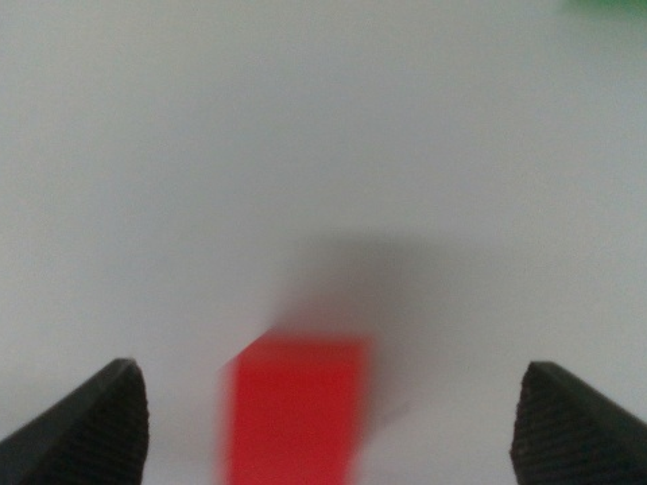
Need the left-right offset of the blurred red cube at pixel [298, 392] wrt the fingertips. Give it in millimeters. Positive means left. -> 7
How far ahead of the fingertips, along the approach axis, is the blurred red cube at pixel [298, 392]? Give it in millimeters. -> 106
